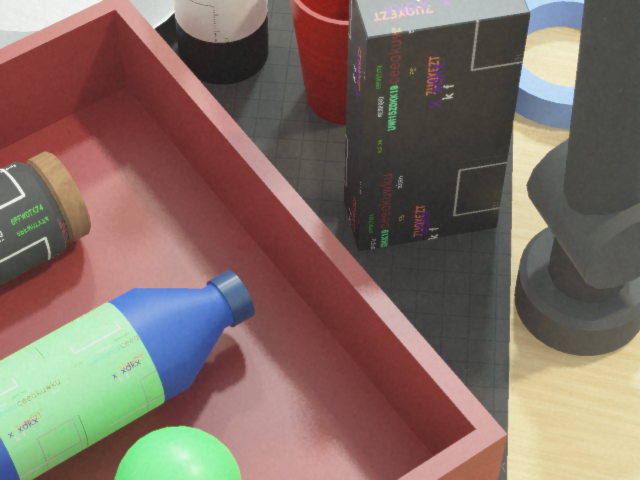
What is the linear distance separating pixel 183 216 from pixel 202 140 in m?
0.05

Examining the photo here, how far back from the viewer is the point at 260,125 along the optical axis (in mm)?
1018

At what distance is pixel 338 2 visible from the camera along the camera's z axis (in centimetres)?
100.7

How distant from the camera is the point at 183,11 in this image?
997 mm

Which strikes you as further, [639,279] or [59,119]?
[59,119]

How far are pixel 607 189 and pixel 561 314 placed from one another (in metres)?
0.11

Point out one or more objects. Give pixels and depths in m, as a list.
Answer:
- box (429, 115): 0.869 m
- bottle (109, 369): 0.838 m

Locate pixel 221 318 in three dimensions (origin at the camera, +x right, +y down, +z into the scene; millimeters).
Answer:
(-55, 44, 882)

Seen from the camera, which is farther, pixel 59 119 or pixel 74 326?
pixel 59 119

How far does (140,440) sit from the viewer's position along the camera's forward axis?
821 millimetres

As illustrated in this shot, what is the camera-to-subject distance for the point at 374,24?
81.4 cm

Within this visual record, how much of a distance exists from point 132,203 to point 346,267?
178 millimetres

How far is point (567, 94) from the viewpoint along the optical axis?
1.00m

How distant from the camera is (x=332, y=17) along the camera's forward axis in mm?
1015

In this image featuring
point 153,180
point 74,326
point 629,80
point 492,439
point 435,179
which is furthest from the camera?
point 153,180

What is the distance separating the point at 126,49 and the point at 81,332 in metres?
0.22

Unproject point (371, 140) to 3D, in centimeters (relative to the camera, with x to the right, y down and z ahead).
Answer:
(2.8, -5.5, 87.6)

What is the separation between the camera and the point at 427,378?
0.83 meters
